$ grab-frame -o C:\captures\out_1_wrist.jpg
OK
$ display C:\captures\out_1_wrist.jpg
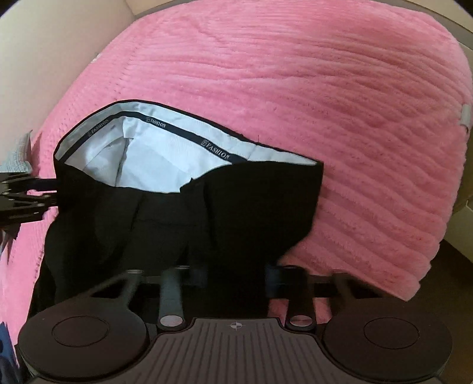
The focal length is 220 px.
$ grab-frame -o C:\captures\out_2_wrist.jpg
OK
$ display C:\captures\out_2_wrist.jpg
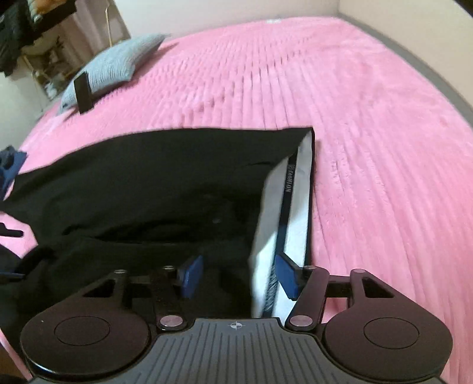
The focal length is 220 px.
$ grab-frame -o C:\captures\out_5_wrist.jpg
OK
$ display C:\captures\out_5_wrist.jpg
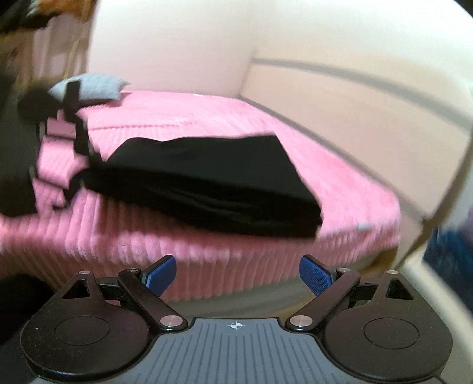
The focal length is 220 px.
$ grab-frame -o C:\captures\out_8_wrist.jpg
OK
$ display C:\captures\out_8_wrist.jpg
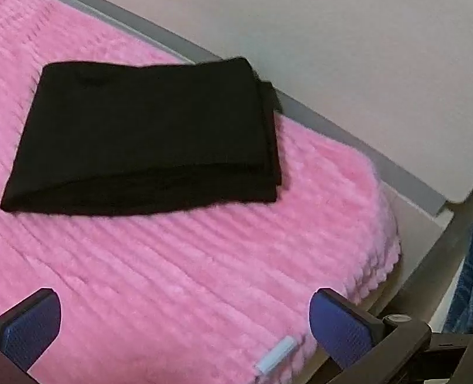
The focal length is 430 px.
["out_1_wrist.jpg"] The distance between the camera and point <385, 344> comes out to 39 mm.
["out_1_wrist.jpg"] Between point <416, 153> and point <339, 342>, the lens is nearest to point <339, 342>.
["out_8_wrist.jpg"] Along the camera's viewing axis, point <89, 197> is 502 mm out.
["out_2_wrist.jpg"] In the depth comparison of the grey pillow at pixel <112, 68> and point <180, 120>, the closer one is point <180, 120>.
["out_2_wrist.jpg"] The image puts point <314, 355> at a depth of 43 mm.
